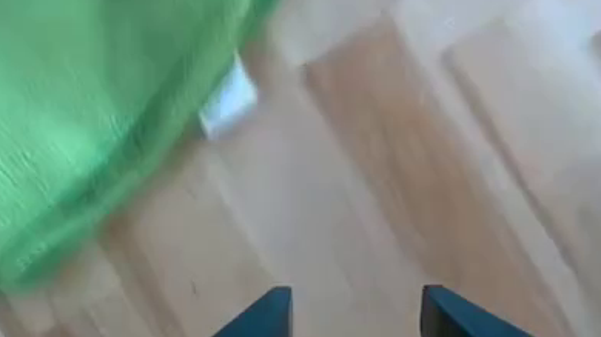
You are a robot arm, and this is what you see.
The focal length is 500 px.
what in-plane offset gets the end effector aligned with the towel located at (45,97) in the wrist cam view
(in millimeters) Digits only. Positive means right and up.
(-104, +35)

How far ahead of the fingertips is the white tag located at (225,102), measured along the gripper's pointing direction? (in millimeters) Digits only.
81

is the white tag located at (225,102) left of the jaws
Yes.

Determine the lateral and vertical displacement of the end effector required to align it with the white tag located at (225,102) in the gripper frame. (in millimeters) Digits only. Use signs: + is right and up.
(-41, +34)

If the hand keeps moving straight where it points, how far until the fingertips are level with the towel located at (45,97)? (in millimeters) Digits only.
82

